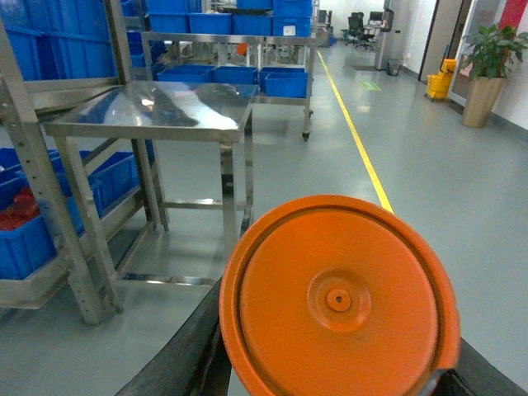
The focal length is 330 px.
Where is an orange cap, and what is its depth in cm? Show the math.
Pixel: (338, 307)
Endpoints: (220, 295), (454, 295)
Size in the image = 454 - 220 = 234 px
Actual size ≈ 4.7 cm
Depth = focal length * actual size / size in the image = 330 * 4.7 / 234 = 6.6 cm
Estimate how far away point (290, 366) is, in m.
0.064
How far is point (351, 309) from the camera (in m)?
0.067
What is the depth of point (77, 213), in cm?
122.7
